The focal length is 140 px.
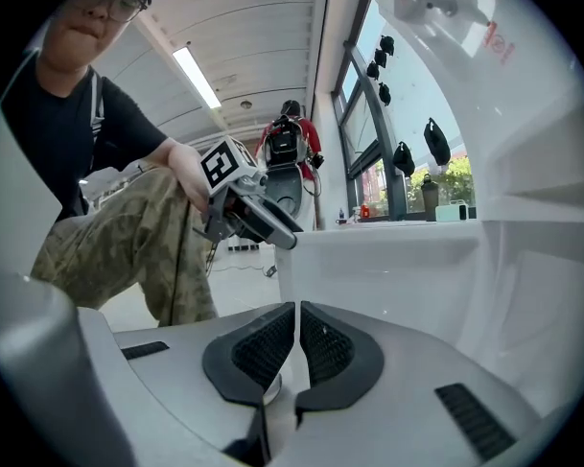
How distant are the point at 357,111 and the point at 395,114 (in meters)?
0.727

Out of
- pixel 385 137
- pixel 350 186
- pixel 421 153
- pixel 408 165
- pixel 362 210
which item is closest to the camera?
pixel 421 153

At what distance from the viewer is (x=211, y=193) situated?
0.615ft

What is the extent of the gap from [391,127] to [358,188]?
0.939 meters

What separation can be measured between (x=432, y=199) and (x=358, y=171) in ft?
3.870

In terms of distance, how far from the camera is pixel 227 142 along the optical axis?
0.583 feet

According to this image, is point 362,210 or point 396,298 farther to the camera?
point 362,210

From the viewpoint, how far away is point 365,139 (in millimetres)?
1256

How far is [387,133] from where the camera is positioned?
89.6 cm

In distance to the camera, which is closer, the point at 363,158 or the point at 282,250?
the point at 282,250

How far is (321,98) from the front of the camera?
1798 mm

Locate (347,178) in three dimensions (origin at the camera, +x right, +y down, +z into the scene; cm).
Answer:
(76.1, -75.5, 184.8)

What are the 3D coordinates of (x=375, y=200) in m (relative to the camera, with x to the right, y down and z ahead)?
(0.875, -0.344, 1.375)

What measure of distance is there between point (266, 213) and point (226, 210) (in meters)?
0.061

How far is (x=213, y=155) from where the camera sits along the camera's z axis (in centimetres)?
18.3

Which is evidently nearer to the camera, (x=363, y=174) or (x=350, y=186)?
(x=363, y=174)

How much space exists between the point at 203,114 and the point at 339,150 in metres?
2.770

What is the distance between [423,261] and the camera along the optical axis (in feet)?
0.425

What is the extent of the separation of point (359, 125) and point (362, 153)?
373mm

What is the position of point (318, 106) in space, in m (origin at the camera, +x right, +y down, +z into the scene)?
(0.405, -2.000, 1.836)

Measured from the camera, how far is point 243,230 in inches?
9.95

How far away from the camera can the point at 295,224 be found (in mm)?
272

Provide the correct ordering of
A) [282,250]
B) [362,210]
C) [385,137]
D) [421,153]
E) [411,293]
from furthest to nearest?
[362,210] → [385,137] → [421,153] → [282,250] → [411,293]
